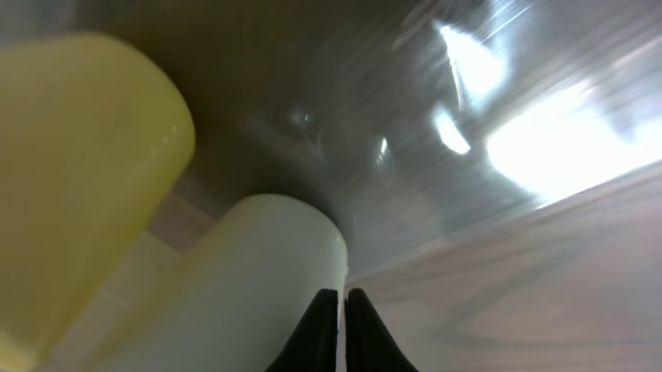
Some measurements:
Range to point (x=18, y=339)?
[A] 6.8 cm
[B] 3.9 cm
[A]
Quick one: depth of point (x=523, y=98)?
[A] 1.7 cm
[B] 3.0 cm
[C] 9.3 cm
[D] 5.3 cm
[C]
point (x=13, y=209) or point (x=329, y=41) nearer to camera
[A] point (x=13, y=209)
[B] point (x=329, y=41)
[A]
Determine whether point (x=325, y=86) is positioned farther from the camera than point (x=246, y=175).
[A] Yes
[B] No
[B]
